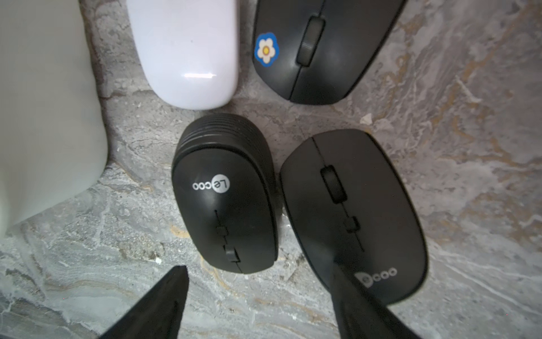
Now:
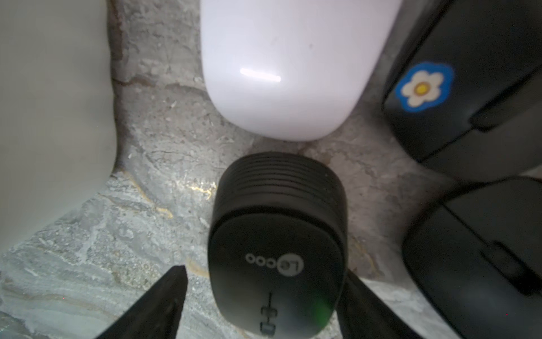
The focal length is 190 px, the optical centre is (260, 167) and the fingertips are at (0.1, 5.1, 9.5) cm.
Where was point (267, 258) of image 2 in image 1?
[205, 182]
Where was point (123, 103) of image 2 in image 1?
[108, 112]
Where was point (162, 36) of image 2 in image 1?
[125, 61]
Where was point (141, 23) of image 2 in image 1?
[111, 56]
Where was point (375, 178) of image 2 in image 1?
[280, 125]
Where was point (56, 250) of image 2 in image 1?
[79, 239]
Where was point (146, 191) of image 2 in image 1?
[132, 173]
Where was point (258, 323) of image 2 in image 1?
[222, 247]
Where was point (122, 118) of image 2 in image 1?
[109, 122]
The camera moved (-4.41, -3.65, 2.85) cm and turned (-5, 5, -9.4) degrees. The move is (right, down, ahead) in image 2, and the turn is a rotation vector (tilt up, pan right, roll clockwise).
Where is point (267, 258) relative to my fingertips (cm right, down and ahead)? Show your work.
Match in image 1: (205, 182)
Lens distortion: small
Without the rotation = (205, 182) rotated by (5, -5, 9.4) degrees = (186, 155)
Shift in y = 155 - 258 = -103 px
Pixels from centre = 155 - 167 = -12 px
Depth = (focal length × move down - pixels from centre × move ahead) / shift = (190 × (-3.65) - (-12) × 2.85) / (-103) = (-693.5 - (-34.2)) / (-103) = -659.3 / (-103) = 6.4 cm
Right of the camera ≈ 0.3 cm
Down from the camera ≈ 2.9 cm
From the fingertips = (right, down, depth) - fingertips = (0.3, 2.9, 6.4) - (0.1, 5.1, 9.5) = (0.2, -2.2, -3.1) cm
Between the fingers? no
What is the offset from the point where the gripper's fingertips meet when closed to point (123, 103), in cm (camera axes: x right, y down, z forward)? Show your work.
Match in image 1: (108, 112)
Lens distortion: small
Without the rotation = (108, 112) rotated by (5, -5, 9.4) degrees = (86, 60)
Shift in y = 60 - 103 = -43 px
Pixels from centre = 60 - 167 = -107 px
Depth = (focal length × move down - pixels from centre × move ahead) / shift = (190 × (-3.65) - (-107) × 2.85) / (-43) = (-693.5 - (-304.95)) / (-43) = -388.55 / (-43) = 9.0 cm
Right of the camera ≈ -6.5 cm
Down from the camera ≈ -2.8 cm
From the fingertips = (right, down, depth) - fingertips = (-6.5, -2.8, 9.0) - (0.1, 5.1, 9.5) = (-6.6, -7.9, -0.5) cm
Between the fingers? no
